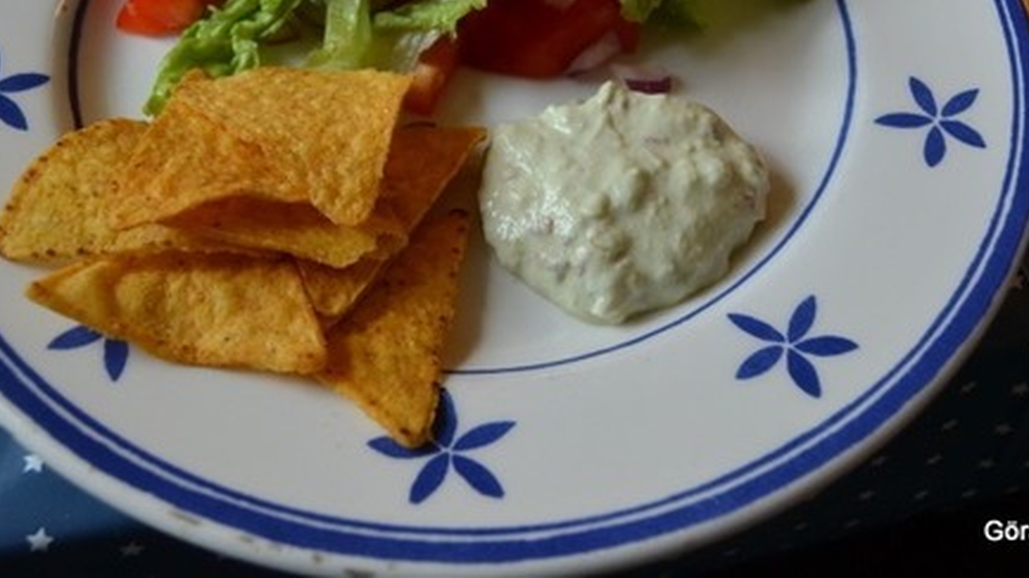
The estimated depth of the diced tomato located at (540,27) from the camera is 40.7 centimetres.
The true length of the tortilla chip located at (193,308), not its pixel size, is 6.1 centimetres.
The avocado dip located at (621,200) has a width of 6.5 centimetres.
The estimated depth of the avocado dip located at (621,200) from the camera is 35.9 centimetres.
